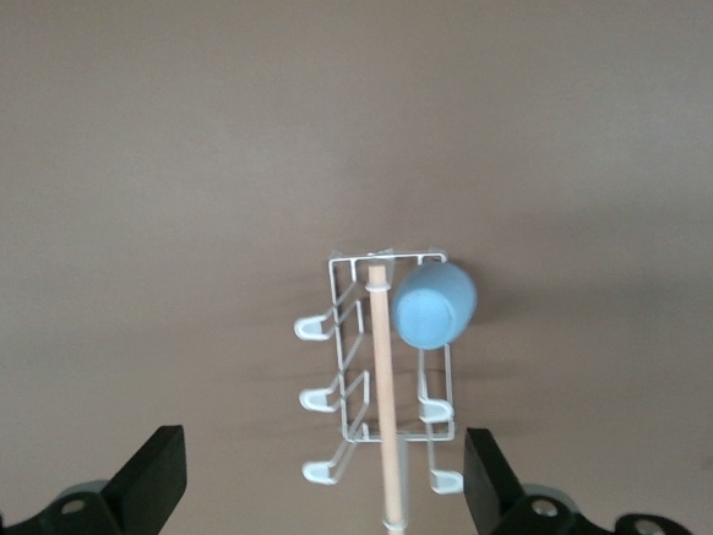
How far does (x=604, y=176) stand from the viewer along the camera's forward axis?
0.515 meters

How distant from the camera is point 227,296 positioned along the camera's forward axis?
1.916 feet

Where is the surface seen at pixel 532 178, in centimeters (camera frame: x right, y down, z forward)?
(19.3, -9.8, 52.3)

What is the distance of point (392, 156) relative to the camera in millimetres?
536

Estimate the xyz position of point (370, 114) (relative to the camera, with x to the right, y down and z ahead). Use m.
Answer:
(0.016, -0.170, 0.532)

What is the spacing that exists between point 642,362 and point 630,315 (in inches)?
2.33

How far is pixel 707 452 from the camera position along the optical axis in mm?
549

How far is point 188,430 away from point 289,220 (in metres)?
0.311

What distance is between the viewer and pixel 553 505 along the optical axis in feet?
0.337

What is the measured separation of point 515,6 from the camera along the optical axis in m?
0.499

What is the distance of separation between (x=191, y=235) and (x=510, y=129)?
388mm

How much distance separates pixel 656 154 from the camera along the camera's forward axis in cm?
50.6

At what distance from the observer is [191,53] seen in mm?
543

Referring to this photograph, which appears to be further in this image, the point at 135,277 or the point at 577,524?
the point at 135,277

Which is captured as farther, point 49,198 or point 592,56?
point 49,198

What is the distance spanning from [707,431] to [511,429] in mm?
222

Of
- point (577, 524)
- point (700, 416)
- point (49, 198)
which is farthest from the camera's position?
point (49, 198)

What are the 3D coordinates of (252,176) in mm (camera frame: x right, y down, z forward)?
(-121, -106, 557)

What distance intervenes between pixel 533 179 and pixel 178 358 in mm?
481

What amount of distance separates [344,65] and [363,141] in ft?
0.276

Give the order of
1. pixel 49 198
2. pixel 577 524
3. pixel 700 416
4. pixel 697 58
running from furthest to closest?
pixel 49 198, pixel 700 416, pixel 697 58, pixel 577 524

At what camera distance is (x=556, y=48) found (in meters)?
0.500
